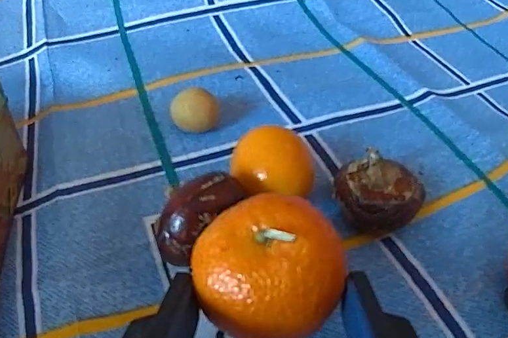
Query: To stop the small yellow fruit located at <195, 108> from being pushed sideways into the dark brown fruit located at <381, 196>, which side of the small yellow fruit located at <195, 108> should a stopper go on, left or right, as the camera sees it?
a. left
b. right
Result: b
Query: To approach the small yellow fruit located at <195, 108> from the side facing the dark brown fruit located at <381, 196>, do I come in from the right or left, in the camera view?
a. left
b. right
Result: b
